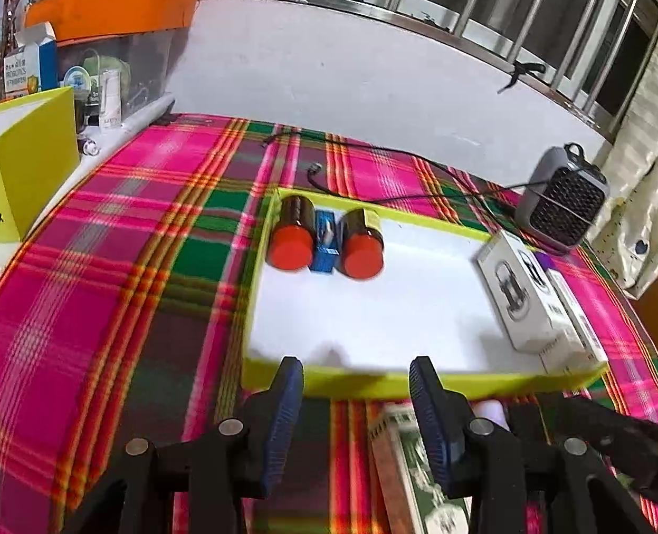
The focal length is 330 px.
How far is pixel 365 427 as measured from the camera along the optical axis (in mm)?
160

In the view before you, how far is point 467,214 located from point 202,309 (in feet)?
1.068

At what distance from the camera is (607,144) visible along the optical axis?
60.3 centimetres

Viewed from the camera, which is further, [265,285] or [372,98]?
[372,98]

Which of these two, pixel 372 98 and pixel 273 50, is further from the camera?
pixel 372 98

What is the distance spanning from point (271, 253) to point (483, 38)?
0.713m

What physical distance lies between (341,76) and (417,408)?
1.982 ft

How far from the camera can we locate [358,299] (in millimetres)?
224

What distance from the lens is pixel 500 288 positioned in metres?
0.250

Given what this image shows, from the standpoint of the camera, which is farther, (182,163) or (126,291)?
(182,163)

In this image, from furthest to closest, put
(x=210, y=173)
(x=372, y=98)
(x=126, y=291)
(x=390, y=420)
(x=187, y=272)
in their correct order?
(x=372, y=98)
(x=210, y=173)
(x=187, y=272)
(x=126, y=291)
(x=390, y=420)

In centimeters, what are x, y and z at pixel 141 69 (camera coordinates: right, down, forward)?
(-30.2, -31.0, 37.5)

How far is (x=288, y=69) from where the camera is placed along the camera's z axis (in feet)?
1.728

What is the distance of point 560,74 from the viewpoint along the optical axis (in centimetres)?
51.2

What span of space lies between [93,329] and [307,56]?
1.853 ft

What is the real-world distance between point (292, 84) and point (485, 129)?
424mm

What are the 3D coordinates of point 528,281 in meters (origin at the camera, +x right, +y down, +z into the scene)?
(0.156, 0.010, 0.219)

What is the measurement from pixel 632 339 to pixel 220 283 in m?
0.488

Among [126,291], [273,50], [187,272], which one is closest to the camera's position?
[126,291]

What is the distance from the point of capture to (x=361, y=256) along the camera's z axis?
8.84 inches

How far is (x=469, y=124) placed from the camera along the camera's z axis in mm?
607

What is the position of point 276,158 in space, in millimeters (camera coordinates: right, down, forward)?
(-63, -129, 366)

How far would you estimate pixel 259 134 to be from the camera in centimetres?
41.1
